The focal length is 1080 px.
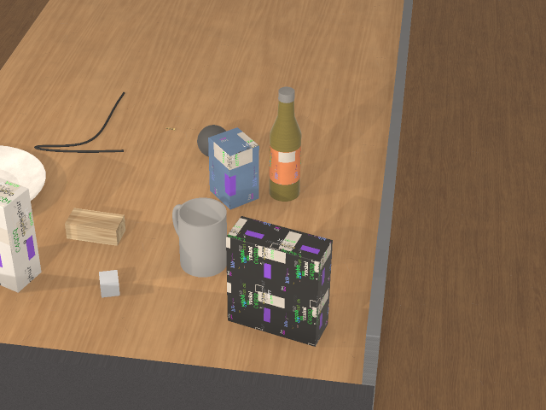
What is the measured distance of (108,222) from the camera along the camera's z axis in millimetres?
1987

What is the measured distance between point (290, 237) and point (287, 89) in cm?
37.8

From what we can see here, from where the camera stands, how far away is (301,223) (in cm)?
205.0

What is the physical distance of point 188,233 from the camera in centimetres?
187.0

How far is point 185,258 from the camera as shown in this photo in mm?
1912

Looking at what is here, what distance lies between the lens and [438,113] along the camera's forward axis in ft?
13.206

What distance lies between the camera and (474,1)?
187.82 inches

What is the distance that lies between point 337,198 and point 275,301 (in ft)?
1.346

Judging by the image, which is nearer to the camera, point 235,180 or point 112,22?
point 235,180

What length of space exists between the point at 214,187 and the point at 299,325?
1.434ft

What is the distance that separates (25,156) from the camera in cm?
218.1

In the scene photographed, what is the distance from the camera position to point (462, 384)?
2923 millimetres

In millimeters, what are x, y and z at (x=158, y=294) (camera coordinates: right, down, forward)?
(-200, 155, 1885)

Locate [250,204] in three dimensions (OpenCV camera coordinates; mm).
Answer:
(-44, -1, 2096)

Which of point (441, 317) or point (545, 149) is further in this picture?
point (545, 149)

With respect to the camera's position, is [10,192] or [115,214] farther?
[115,214]

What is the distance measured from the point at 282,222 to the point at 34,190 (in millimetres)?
486

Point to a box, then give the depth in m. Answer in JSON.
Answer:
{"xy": [278, 280], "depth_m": 1.732}
